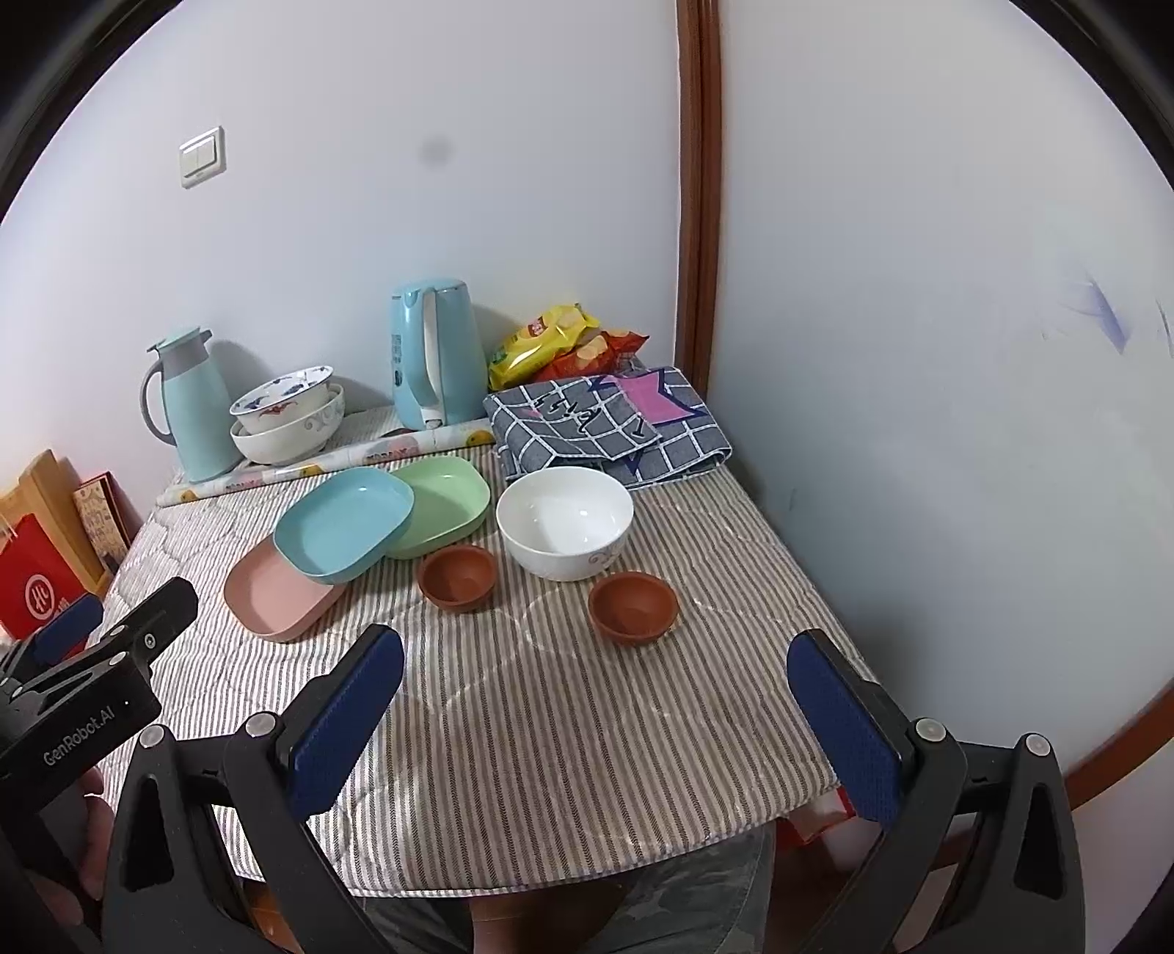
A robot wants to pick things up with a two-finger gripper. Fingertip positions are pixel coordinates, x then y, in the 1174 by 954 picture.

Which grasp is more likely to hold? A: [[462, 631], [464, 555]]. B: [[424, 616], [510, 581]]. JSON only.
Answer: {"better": "A", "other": "blocked"}

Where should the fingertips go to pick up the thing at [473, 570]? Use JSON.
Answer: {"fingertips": [[415, 592], [505, 602]]}

